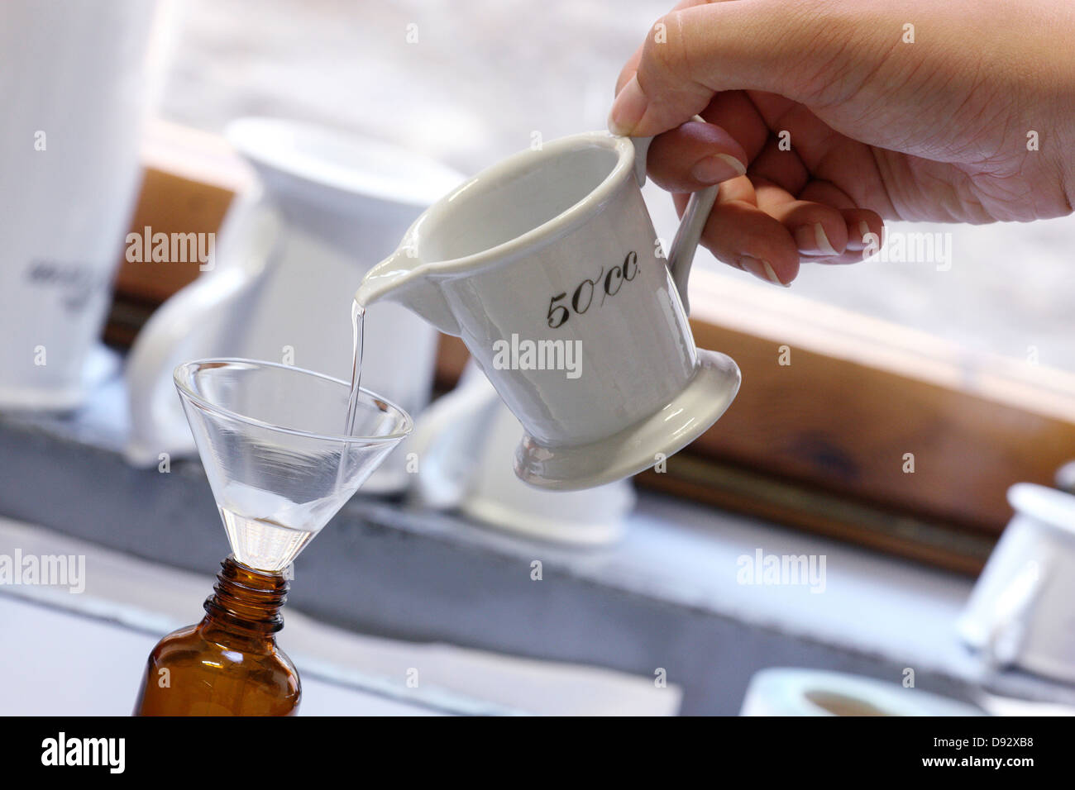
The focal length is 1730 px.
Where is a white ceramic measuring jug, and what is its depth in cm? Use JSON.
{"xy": [569, 306], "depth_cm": 32.5}
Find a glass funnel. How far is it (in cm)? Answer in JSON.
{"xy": [282, 449], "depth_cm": 31.4}
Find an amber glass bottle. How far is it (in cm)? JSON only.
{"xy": [225, 654], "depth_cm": 32.7}
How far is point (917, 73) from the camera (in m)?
0.350
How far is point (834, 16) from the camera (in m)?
0.345
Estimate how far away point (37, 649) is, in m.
0.437
